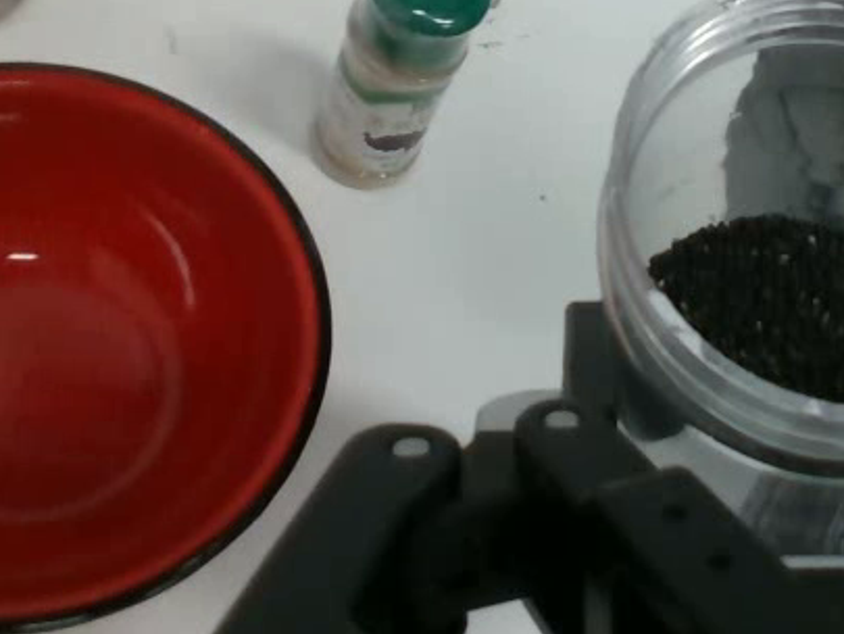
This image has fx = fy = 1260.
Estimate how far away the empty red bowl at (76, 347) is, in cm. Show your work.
Physical size ≈ 14.4 cm
Opposite edges: (131, 84), (131, 603)
Size in the image = 603 − 84 = 519 px
Distance from the camera = focal length × physical size ÷ size in the image = 1260 × 14.4 ÷ 519 = 35.0 cm
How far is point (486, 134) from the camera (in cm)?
46.5
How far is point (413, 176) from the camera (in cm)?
44.8
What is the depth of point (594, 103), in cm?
48.7
